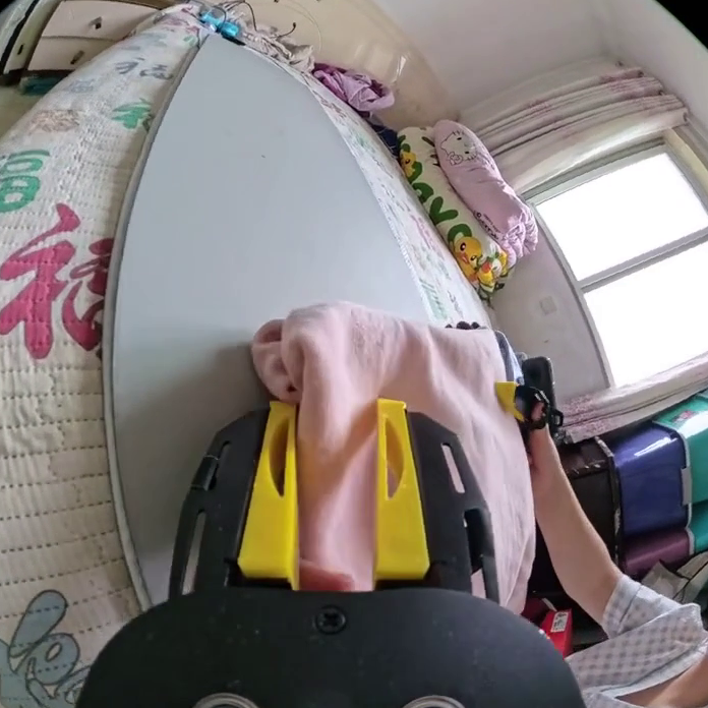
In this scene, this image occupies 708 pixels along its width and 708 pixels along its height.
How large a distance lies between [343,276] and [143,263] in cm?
21.2

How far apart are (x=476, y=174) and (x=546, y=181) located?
3.273ft

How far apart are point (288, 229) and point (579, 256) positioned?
90.42 inches

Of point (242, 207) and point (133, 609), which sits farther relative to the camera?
point (242, 207)

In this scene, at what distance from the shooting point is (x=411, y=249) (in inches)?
27.27

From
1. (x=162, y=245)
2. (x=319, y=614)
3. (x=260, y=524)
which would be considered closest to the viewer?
(x=319, y=614)

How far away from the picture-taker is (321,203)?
37.8 centimetres

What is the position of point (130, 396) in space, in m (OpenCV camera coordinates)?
(-0.114, 0.018, 0.117)

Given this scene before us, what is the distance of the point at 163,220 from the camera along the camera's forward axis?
0.570ft

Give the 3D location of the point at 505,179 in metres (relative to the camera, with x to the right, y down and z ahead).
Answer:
(1.071, -1.272, 1.696)

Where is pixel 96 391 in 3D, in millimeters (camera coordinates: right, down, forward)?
(-135, 14, 111)

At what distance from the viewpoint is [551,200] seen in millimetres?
1786

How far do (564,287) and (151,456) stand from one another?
7.101 ft

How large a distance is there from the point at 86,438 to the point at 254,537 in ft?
0.37

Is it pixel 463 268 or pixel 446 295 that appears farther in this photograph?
pixel 463 268

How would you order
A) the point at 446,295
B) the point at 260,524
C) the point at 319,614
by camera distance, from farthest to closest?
the point at 446,295 > the point at 260,524 > the point at 319,614

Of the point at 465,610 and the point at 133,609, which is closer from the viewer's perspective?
the point at 465,610

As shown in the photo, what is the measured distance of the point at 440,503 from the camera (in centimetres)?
7.2

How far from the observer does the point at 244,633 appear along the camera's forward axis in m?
0.03

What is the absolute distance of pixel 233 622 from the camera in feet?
0.12

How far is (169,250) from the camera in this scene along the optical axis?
16.8 cm

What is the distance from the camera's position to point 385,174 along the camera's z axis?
3.225 feet

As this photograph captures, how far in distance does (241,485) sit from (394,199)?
0.94 metres
